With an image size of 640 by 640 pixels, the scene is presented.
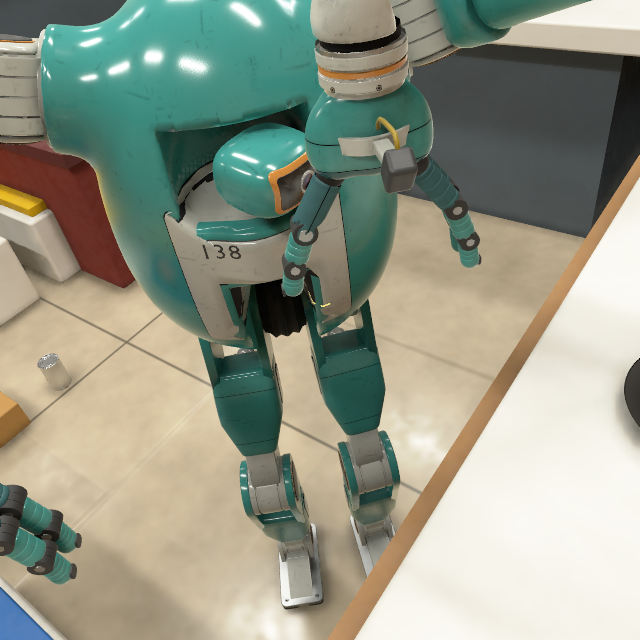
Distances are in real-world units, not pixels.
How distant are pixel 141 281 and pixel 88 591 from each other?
106.7cm

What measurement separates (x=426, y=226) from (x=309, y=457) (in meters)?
1.165

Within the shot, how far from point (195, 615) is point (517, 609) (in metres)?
1.104

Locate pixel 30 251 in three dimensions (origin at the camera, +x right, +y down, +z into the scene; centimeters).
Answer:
(-118.1, -27.9, 249.2)

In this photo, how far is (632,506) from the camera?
1.914ft

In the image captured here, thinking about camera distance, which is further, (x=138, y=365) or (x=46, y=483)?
(x=138, y=365)

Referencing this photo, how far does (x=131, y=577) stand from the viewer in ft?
4.991

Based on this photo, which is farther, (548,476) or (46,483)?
(46,483)

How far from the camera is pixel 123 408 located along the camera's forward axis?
6.398 ft

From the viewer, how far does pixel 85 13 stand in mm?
4519

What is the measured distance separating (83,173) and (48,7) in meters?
2.957

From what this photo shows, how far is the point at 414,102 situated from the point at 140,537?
148.9 cm

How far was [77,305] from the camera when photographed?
2.391 metres

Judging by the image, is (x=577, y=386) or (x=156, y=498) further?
(x=156, y=498)

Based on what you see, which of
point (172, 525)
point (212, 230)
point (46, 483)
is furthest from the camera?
point (46, 483)

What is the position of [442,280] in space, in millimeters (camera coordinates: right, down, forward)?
(442, -142, 2203)

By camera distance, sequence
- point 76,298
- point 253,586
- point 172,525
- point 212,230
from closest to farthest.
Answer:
point 212,230 < point 253,586 < point 172,525 < point 76,298

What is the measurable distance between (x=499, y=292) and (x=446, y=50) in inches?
60.82

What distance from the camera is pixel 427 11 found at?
63.6 cm

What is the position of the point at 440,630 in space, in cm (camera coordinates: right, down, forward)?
(10.4, 26.7, 52.5)

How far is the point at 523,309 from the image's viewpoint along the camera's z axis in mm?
2036

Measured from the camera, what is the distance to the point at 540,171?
7.261 ft

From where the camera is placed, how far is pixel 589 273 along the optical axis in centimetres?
83.7
